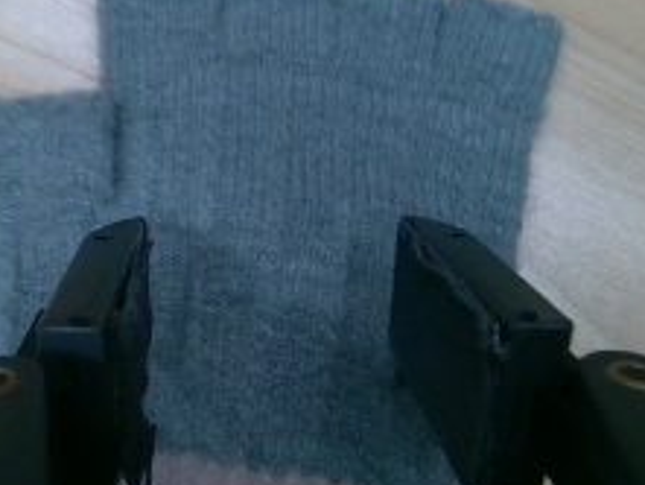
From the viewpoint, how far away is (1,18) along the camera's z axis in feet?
0.42

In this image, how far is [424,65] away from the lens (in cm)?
14.0

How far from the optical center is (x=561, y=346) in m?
0.07

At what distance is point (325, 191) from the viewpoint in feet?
0.41

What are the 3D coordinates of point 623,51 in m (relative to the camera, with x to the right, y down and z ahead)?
(0.064, -0.041, 0.147)

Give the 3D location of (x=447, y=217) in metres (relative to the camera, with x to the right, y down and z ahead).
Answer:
(0.024, -0.005, 0.133)

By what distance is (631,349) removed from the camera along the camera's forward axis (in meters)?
0.14

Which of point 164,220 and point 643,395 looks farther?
point 164,220

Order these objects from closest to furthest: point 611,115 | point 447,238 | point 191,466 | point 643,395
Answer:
point 643,395 → point 447,238 → point 191,466 → point 611,115

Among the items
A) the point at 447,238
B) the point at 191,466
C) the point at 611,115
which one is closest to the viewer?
the point at 447,238

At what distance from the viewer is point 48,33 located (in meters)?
0.13

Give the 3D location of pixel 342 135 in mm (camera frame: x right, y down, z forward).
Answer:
(4, -22, 134)

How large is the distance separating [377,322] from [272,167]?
36 millimetres

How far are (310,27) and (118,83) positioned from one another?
4.3 centimetres

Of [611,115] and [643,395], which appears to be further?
[611,115]

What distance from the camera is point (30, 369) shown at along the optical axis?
65mm

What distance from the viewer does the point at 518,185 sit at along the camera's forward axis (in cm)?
13.9

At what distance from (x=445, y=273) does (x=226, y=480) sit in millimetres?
65

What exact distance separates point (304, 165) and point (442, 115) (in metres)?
0.03

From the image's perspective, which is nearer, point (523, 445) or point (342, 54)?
point (523, 445)

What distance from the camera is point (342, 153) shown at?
0.438ft

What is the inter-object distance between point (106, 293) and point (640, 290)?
110mm

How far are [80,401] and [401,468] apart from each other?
0.08 meters
